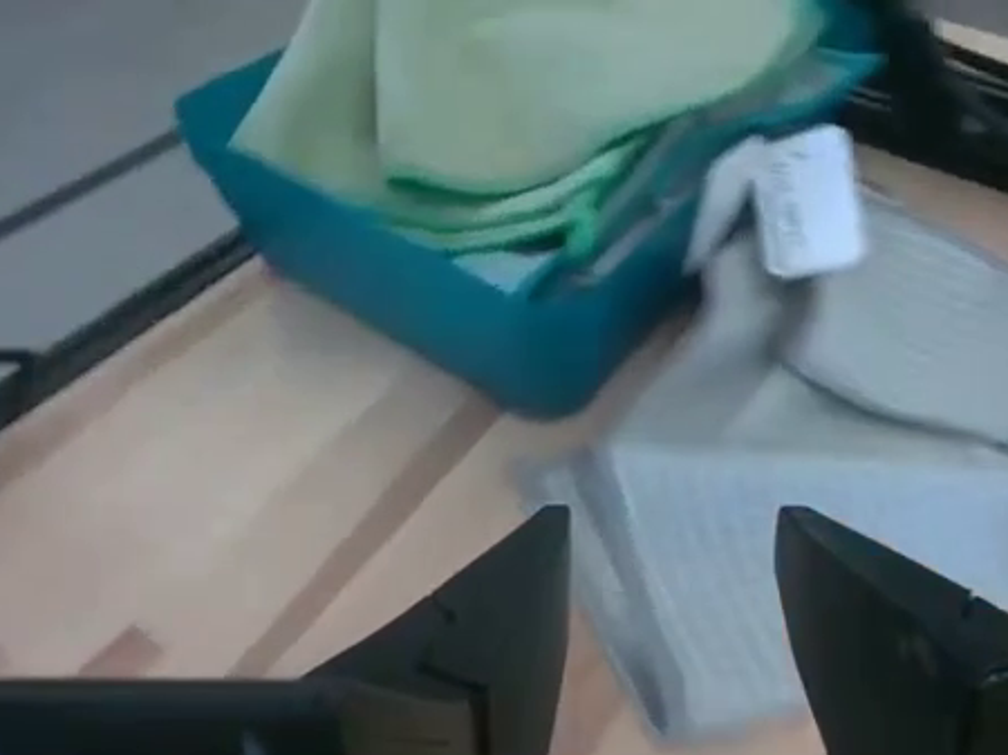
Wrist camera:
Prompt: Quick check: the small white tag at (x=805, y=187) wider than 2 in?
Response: No

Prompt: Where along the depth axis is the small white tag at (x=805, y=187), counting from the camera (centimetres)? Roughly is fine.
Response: 26 cm

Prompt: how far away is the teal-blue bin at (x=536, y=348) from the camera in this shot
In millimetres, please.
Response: 232 mm

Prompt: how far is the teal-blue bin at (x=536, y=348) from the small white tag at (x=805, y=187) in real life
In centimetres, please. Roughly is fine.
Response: 12 cm

